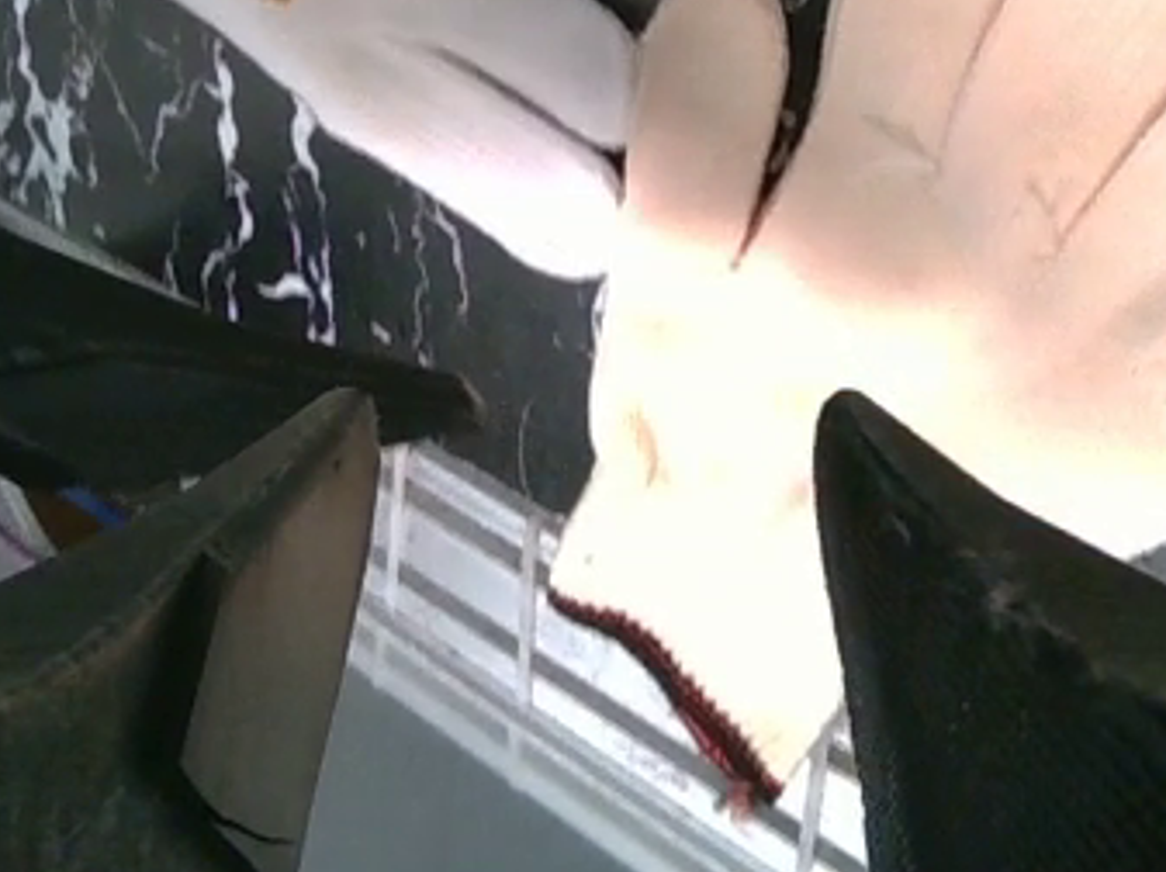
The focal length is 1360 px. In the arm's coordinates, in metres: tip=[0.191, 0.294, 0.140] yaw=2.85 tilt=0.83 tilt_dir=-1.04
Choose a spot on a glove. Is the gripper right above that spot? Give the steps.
Glove: at (1043, 209)
Going straight down, the gripper lands at: (1011, 189)
Gap right in the picture ≈ 0.006 m
Gap up in the picture ≈ -0.002 m
Picture right, in the arm's axes = (cos(yaw), sin(yaw)) = (cos(2.85), sin(2.85)) = (-0.958, 0.287)
Picture up, in the arm's axes = (-sin(yaw), cos(yaw)) = (-0.287, -0.958)
Move = gap right * picture right + gap up * picture up = 0.006 * (-0.958, 0.287) + (-0.002) * (-0.287, -0.958) = (-0.005, 0.004) m
New position = tip + move = (0.191, 0.294) + (-0.005, 0.004) = (0.186, 0.298) m
Length of the move = sqrt((-0.005)^2 + 0.004^2) = 0.006 m
Lined up (within 0.02 m)? 0.006 < 0.02, so yes
